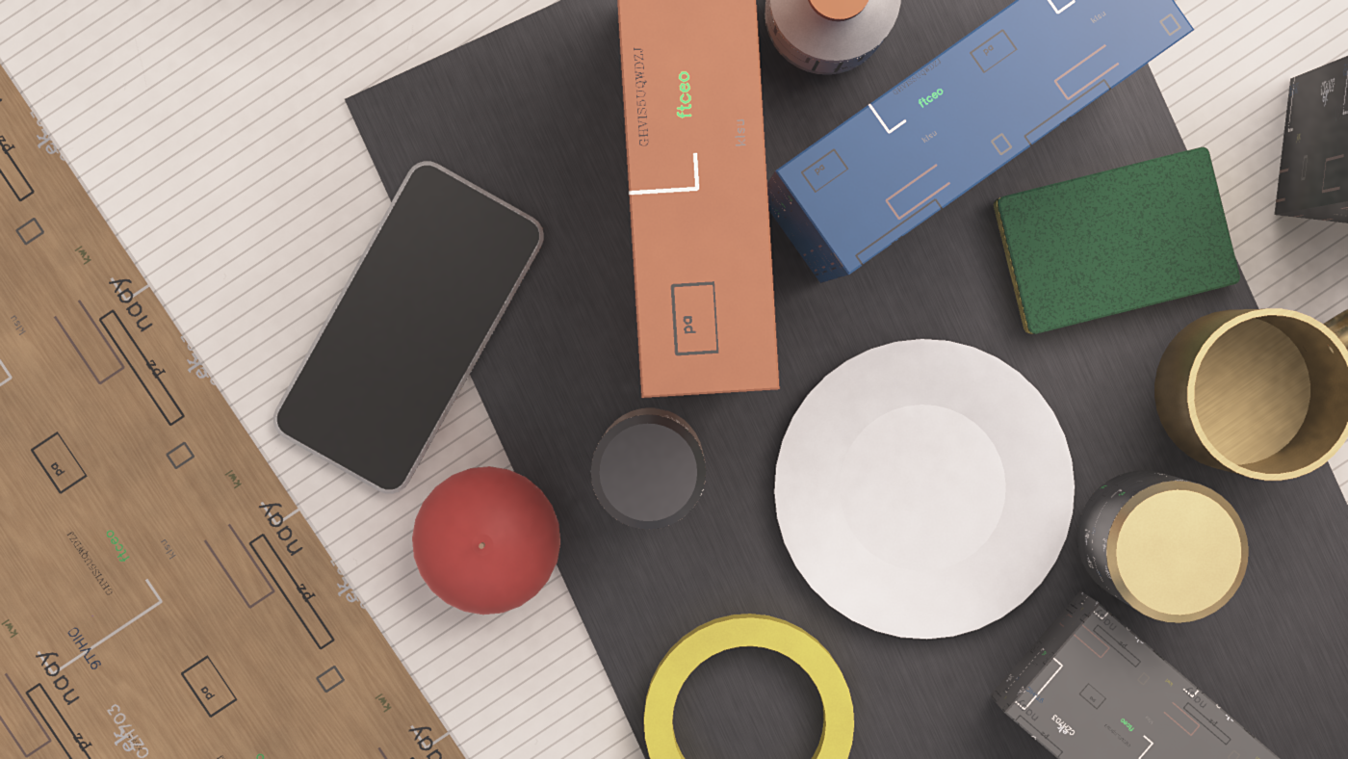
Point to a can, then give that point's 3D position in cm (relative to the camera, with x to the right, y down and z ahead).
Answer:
(648, 469), at (-1.2, 4.1, 154.7)

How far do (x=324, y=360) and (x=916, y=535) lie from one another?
30.7 centimetres

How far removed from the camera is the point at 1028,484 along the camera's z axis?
1.67 meters

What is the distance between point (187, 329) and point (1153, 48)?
53.6cm

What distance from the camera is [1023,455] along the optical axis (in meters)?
1.67

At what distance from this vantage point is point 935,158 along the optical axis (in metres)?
1.41

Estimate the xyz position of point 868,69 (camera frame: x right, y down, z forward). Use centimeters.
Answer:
(9.7, -15.4, 167.8)

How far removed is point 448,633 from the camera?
66.34 inches

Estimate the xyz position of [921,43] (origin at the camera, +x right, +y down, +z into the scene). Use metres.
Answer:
(0.124, -0.167, 1.678)

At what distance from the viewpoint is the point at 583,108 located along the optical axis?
1678 mm

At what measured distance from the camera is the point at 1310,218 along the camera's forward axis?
1.67m

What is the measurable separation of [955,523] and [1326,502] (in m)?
0.19

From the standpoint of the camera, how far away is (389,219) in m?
1.67

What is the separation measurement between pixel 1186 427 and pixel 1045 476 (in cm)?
9.7

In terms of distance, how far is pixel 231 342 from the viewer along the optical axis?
1.68 m
